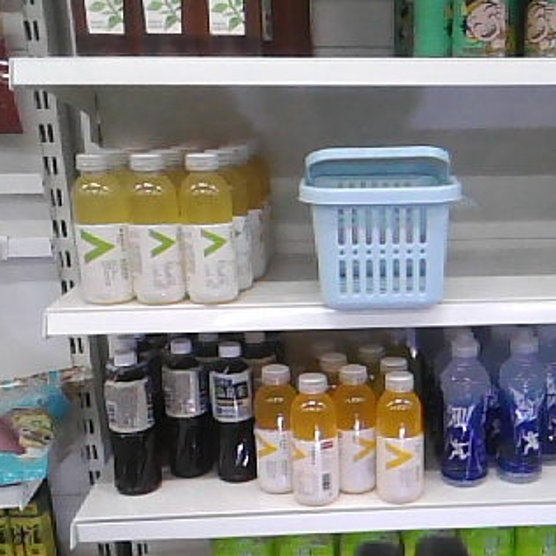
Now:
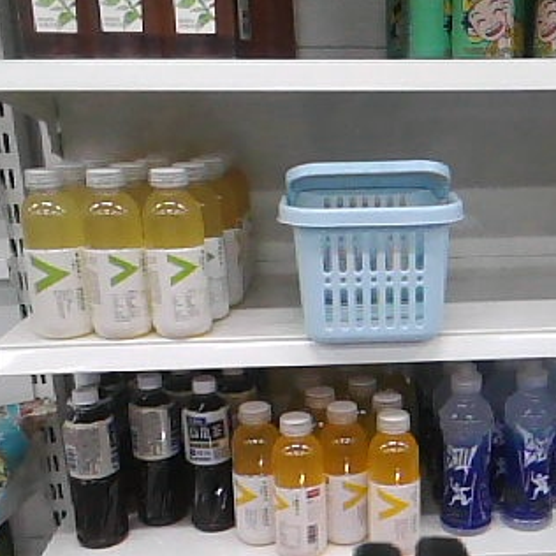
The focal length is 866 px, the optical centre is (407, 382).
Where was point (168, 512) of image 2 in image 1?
[196, 466]
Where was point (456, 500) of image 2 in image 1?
[455, 455]
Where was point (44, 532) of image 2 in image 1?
[79, 490]
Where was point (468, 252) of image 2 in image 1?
[469, 235]
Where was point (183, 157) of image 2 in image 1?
[213, 144]
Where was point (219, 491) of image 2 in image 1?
[240, 448]
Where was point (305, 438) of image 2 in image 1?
[320, 396]
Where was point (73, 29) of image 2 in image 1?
[120, 30]
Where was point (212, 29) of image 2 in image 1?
[241, 30]
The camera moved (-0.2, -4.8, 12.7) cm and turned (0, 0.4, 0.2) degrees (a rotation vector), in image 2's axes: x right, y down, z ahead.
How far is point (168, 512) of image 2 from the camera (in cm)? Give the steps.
Match in image 1: (196, 466)
Lens distortion: small
Corrected for the turn = (196, 466) rotated by (0, -0.4, -0.2) degrees = (190, 467)
Disparity in y = 467 - 512 = -45 px
Pixels from centre = 467 - 382 = 85 px
Depth = (focal length × move down - pixels from centre × move ahead) / disparity = (866 × (-4.8) - 85 × 12.7) / (-45) = (-4156.8 - 1079.5) / (-45) = -5236.3 / (-45) = 116.4 cm
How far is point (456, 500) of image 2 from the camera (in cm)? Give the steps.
Match in image 1: (455, 455)
Lens distortion: small
Corrected for the turn = (455, 455) rotated by (0, -0.4, -0.2) degrees = (449, 455)
Disparity in y = 455 - 500 = -45 px
Pixels from centre = 455 - 382 = 73 px
Depth = (focal length × move down - pixels from centre × move ahead) / disparity = (866 × (-4.8) - 73 × 12.7) / (-45) = (-4156.8 - 927.1) / (-45) = -5083.9 / (-45) = 113.0 cm
